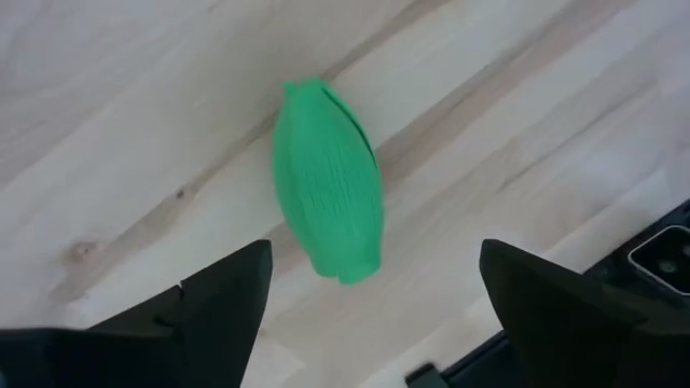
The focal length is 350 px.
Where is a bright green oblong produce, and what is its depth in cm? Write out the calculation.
Pixel: (329, 184)
Edge pixels: (302, 82), (353, 282)
Apparent size = √((353 - 302)² + (282 - 82)²) = 206 px
Real size ≈ 8.8 cm
Distance from the camera = focal length · real size / apparent size = 350 · 8.8 / 206 = 15.0 cm
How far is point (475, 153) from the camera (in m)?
0.198
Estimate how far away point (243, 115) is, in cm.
16.0
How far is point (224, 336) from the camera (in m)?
0.076
